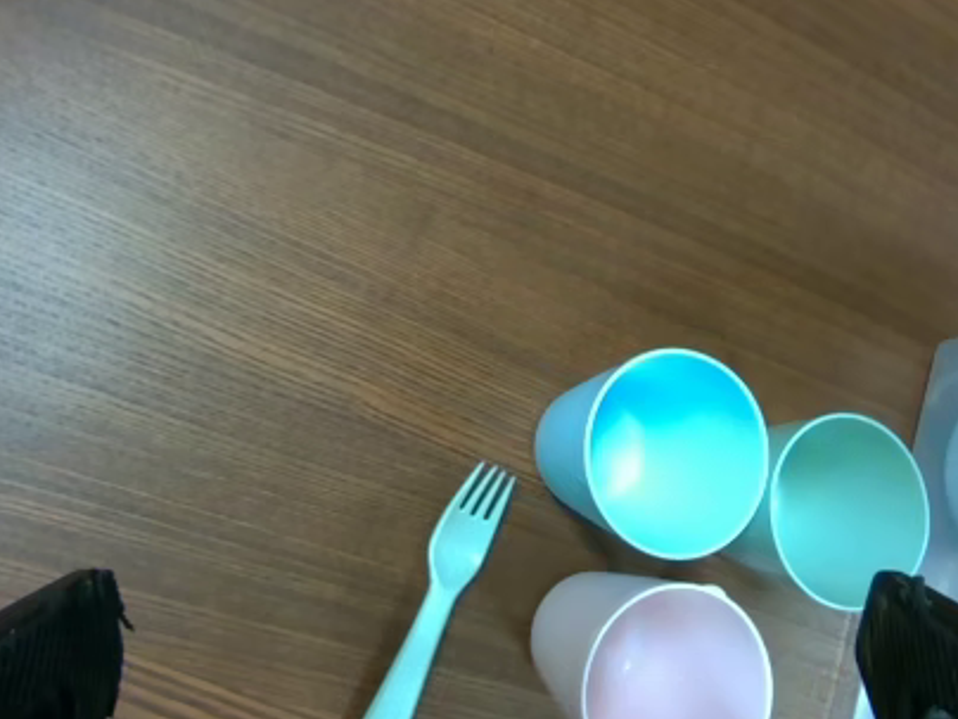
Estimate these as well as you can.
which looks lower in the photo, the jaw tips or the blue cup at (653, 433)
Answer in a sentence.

The jaw tips are lower in the photo.

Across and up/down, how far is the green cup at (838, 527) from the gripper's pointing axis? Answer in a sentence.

In the gripper's own frame, pointing the fingers straight at the green cup at (838, 527) calls for a shift of 15 cm right and 15 cm down.

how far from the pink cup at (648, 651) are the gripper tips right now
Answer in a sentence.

The pink cup at (648, 651) sits 22 cm from the gripper's fingertips.

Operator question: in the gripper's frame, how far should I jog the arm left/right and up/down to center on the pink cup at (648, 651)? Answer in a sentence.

The alignment correction needed for the pink cup at (648, 651) in gripper coordinates is 6 cm right and 16 cm down.

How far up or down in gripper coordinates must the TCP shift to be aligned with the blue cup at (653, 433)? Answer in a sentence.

In the gripper's own frame, the vertical correction needed to align with the blue cup at (653, 433) is 12 cm down.

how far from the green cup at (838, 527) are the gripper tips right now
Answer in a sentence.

The green cup at (838, 527) sits 29 cm from the gripper's fingertips.

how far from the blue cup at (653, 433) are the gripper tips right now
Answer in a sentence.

The blue cup at (653, 433) sits 27 cm from the gripper's fingertips.

